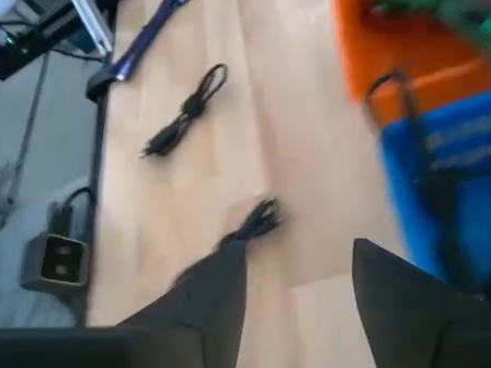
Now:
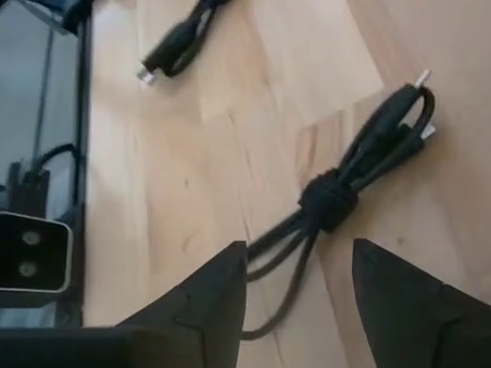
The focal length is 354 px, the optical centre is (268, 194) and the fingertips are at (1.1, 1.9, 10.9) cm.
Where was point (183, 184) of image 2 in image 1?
[160, 227]
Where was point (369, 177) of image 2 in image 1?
[248, 237]
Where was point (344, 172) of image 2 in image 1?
[239, 233]
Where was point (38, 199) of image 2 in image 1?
[65, 224]
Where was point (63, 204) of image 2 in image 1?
[80, 229]
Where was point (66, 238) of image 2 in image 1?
[84, 252]
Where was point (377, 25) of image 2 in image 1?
[269, 156]
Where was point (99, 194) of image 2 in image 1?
[107, 226]
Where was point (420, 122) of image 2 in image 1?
[274, 214]
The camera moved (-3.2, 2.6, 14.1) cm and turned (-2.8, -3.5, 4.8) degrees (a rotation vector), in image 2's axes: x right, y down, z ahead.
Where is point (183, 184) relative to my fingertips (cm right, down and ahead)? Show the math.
Match in image 1: (160, 227)
Lens distortion: small
Without the rotation = (160, 227) rotated by (2.8, 3.5, -4.8) degrees = (186, 217)
Shift in y = 217 - 184 = 33 px
Pixels from centre = 217 - 194 = 23 px
Depth = (focal length × move down - pixels from centre × move ahead) / shift = (354 × 2.6 - 23 × 14.1) / 33 = (920.4 - 324.3) / 33 = 596.1 / 33 = 18.1 cm
Right of the camera = (x - centre x) × depth / focal length = (183 - 268) × 18.1 / 354 = -4.3 cm
Down from the camera = (y - centre y) × depth / focal length = (184 - 194) × 18.1 / 354 = -0.5 cm
From the fingertips = (right, down, depth) - fingertips = (-4.3, -0.5, 18.1) - (1.1, 1.9, 10.9) = (-5.4, -2.4, 7.2) cm
Between the fingers? no
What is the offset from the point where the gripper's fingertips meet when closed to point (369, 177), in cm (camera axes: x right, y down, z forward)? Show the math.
Match in image 1: (248, 237)
Lens distortion: small
Without the rotation = (248, 237) rotated by (2.8, 3.5, -4.8) degrees = (273, 220)
Shift in x = 273 - 369 = -96 px
Pixels from centre = 273 - 268 = 5 px
Depth = (focal length × move right - pixels from centre × move ahead) / shift = (354 × (-3.2) - 5 × 14.1) / (-96) = (-1132.8 - 70.5) / (-96) = -1203.3 / (-96) = 12.5 cm
Right of the camera = (x - centre x) × depth / focal length = (369 - 268) × 12.5 / 354 = 3.6 cm
Down from the camera = (y - centre y) × depth / focal length = (177 - 194) × 12.5 / 354 = -0.6 cm
From the fingertips = (right, down, depth) - fingertips = (3.6, -0.6, 12.5) - (1.1, 1.9, 10.9) = (2.5, -2.5, 1.6) cm
Between the fingers? no
